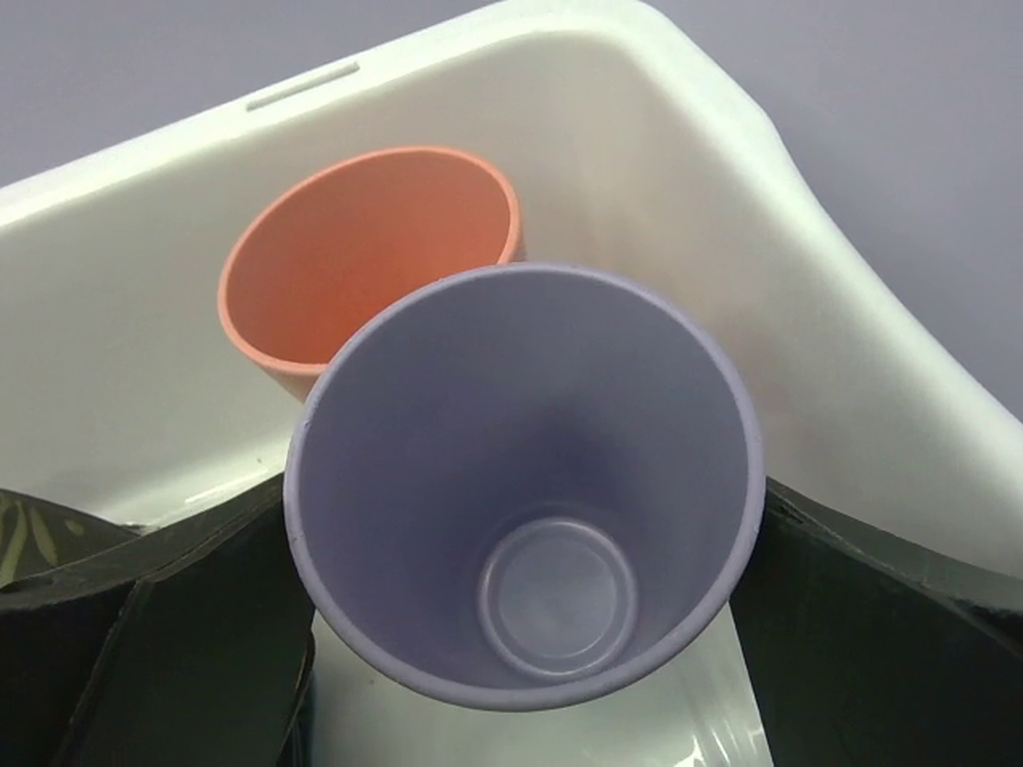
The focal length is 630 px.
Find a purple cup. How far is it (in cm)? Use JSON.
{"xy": [523, 475], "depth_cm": 15.5}
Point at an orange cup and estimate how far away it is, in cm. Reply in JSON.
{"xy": [386, 222], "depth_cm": 20.2}
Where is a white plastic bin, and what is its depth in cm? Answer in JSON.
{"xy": [656, 176], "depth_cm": 19.0}
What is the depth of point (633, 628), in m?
0.146
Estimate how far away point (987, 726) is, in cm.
6.1
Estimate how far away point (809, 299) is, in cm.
13.5
